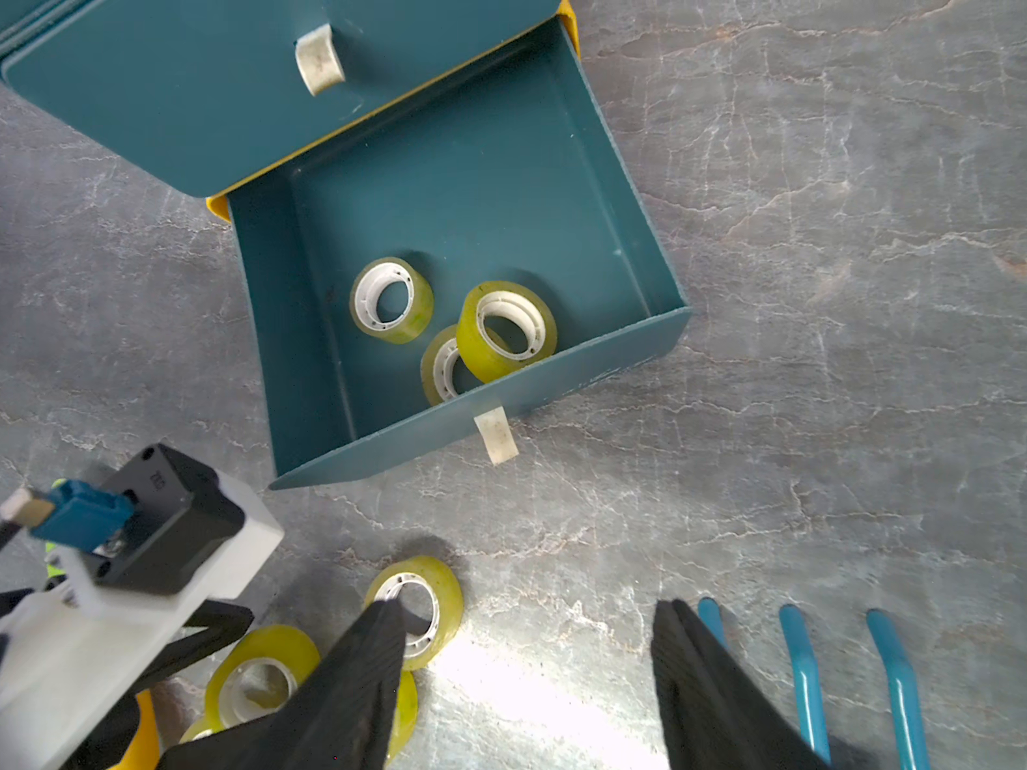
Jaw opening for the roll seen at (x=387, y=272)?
Roughly 4.6cm.
